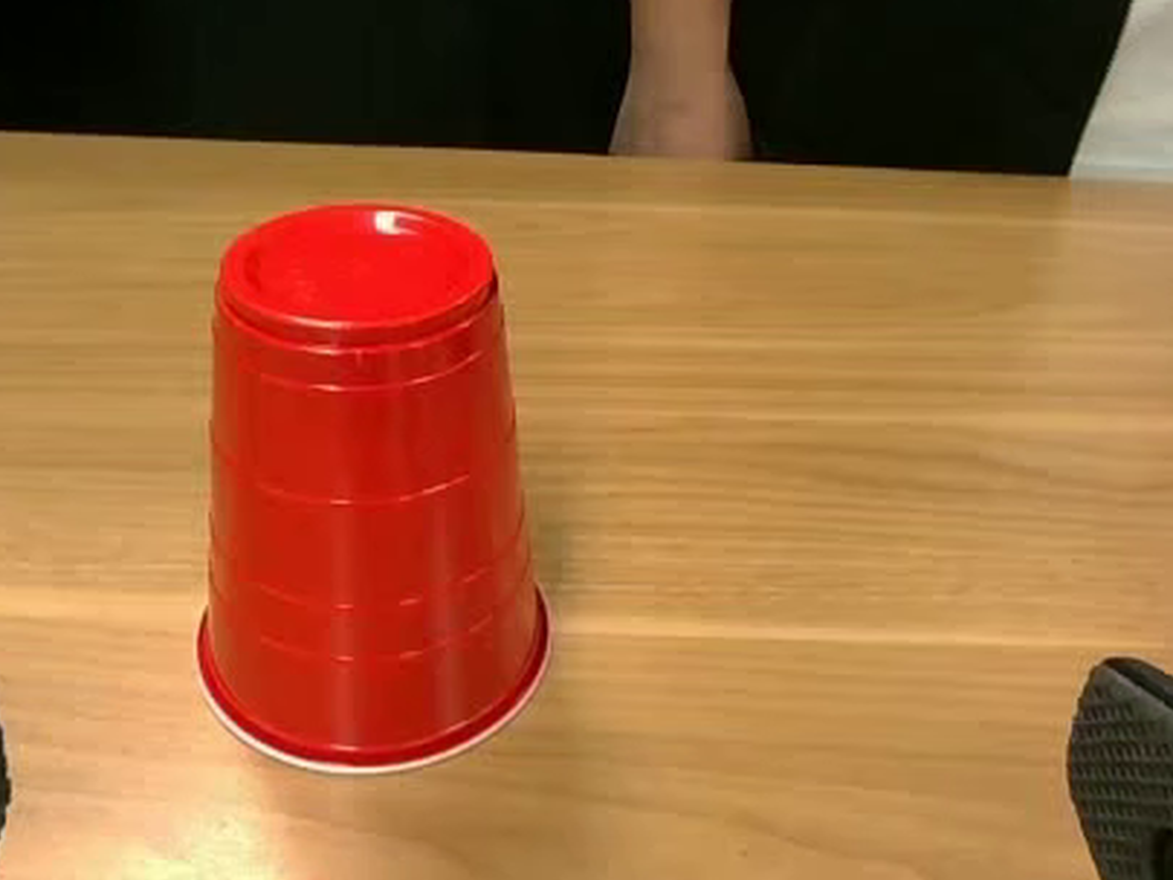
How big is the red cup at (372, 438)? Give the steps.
Actual span ≈ 13.4 cm
Edge pixels: (372, 206), (372, 768)
Span in the image = 768 - 206 = 562 px
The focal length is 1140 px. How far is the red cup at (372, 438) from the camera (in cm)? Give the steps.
Depth = focal length · actual span / span in the image = 1140 · 13.4 / 562 = 27.2 cm
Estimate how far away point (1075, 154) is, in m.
0.650
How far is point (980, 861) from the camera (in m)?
0.254
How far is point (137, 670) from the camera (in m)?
0.294
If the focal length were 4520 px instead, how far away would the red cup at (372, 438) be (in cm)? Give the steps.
Depth = focal length · actual span / span in the image = 4520 · 13.4 / 562 = 107.8 cm
